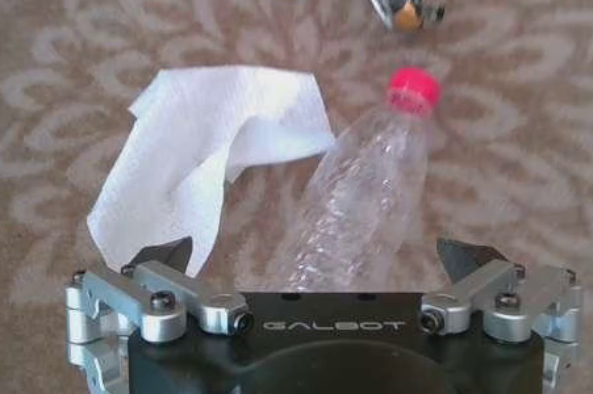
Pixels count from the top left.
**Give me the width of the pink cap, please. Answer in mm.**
About 31 millimeters

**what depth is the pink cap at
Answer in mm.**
About 314 millimeters

